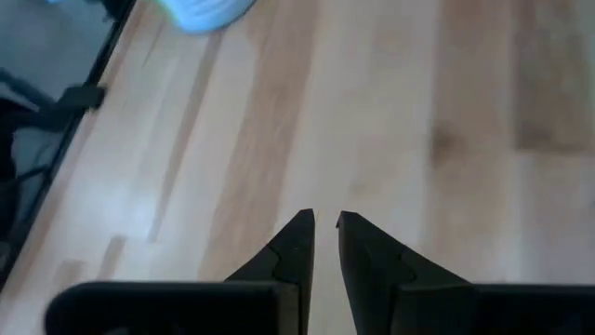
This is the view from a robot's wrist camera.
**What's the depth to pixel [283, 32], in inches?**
10.2

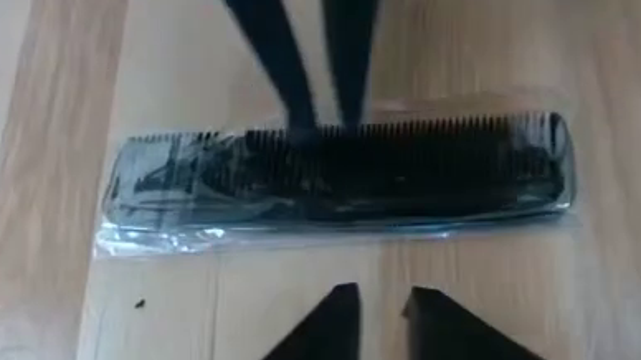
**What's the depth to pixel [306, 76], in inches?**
4.7

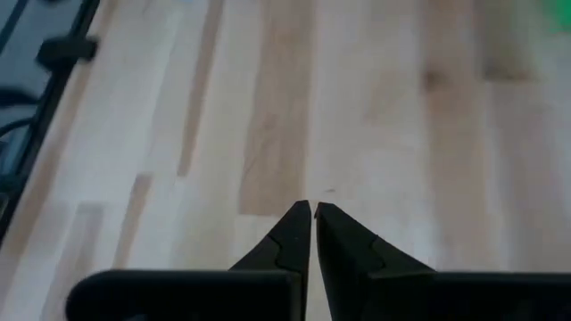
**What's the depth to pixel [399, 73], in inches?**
9.0

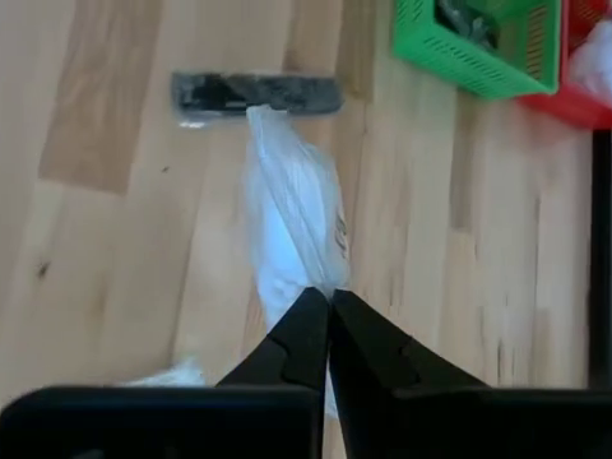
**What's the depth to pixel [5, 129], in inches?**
8.3

